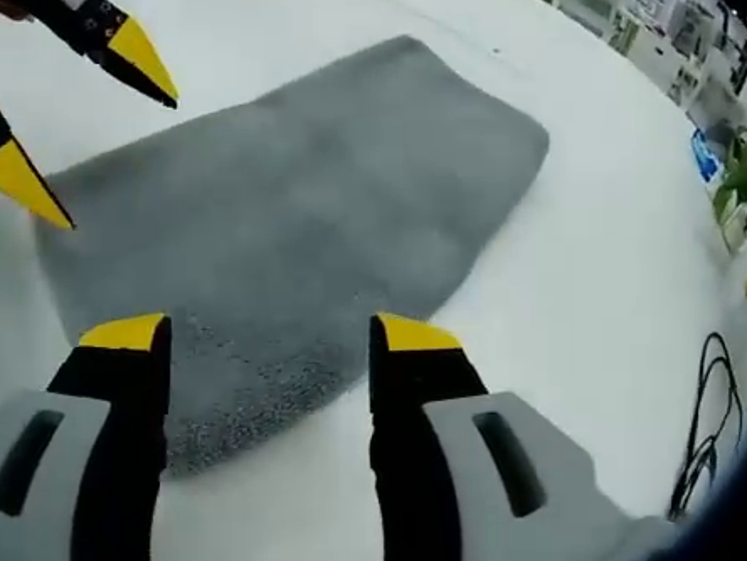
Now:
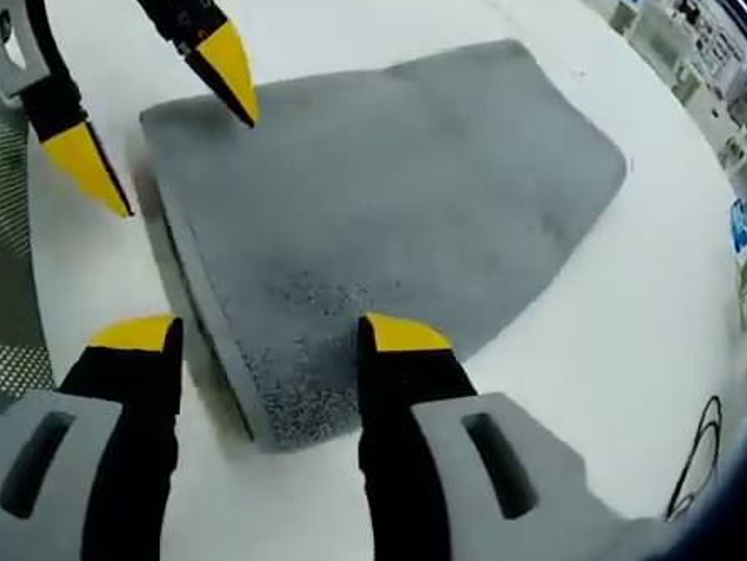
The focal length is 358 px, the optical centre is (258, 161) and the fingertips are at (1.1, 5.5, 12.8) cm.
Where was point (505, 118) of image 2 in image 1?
[401, 123]
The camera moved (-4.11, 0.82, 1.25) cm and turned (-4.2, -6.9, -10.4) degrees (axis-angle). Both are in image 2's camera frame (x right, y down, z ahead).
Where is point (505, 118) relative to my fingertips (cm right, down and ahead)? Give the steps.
Match in image 1: (401, 123)
Lens distortion: too large to triangulate
Depth by eye ≈ 22.5 cm
Right of the camera ≈ 19.0 cm
Down from the camera ≈ -3.3 cm
From the fingertips = (right, down, depth) - fingertips = (19.0, -3.3, 22.5) - (1.1, 5.5, 12.8) = (17.9, -8.8, 9.7) cm
Between the fingers? no
